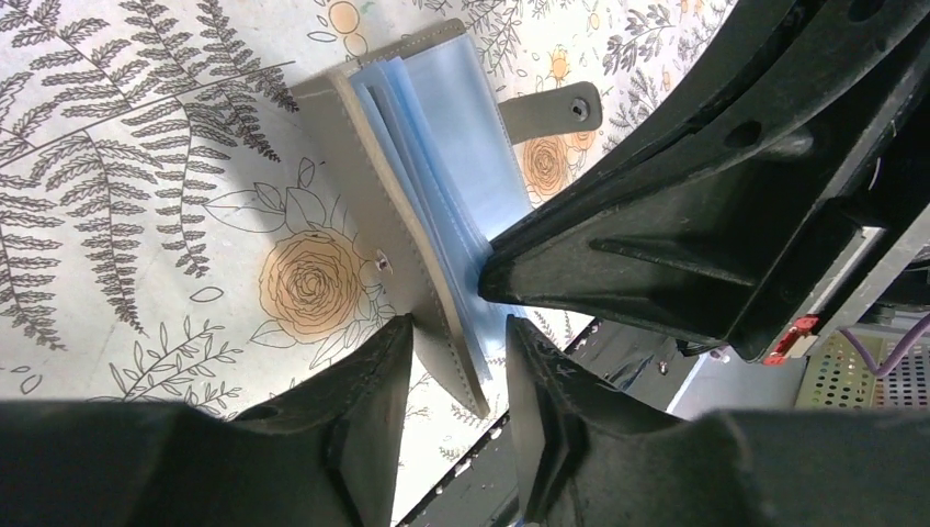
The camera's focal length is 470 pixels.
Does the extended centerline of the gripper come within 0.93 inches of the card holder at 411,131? Nope
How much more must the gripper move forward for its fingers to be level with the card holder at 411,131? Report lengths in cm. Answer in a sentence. The gripper's remaining advance to be level with the card holder at 411,131 is 2.1 centimeters.
